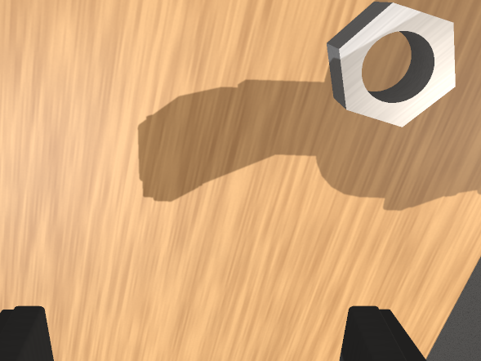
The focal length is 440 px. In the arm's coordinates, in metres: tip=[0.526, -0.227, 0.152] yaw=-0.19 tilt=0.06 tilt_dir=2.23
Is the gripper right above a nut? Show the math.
Nut: at (420, 73)
Spot straight below the gripper: (205, 226)
Offset right in the image ≈ 0.067 m
Offset up in the image ≈ 0.061 m
Image right, in the arm's axes = (cos(yaw), sin(yaw)) = (cos(-0.19), sin(-0.19)) = (0.982, -0.189)
Image up, in the arm's axes = (-sin(yaw), cos(yaw)) = (0.189, 0.982)
Move = offset right · image right + offset up · image up = 0.067 · (0.982, -0.189) + 0.061 · (0.189, 0.982) = (0.077, 0.047) m
New position = tip + move = (0.526, -0.227) + (0.077, 0.047) = (0.603, -0.180) m
Distance to move = √(0.077² + 0.047²) = 0.090 m
Lined up (within 0.02 m)? 0.090 ≥ 0.02, so no
